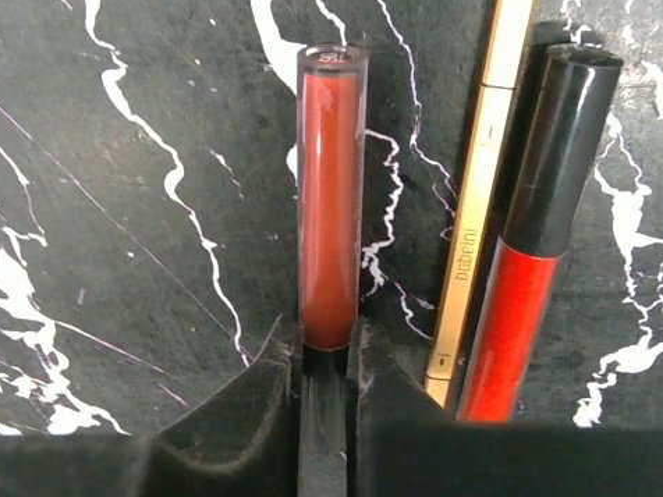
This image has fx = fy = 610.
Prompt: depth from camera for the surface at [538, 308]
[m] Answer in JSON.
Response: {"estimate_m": 0.126}

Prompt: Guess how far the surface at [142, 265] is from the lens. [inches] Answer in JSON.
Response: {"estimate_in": 5.9}

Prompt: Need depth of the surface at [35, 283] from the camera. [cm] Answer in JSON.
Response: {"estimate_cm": 16.0}

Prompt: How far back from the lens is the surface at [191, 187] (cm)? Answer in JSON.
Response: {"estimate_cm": 13.7}

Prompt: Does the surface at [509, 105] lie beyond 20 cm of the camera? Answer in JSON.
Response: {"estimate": false}

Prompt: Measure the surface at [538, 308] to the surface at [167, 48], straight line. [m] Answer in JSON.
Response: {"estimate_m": 0.092}

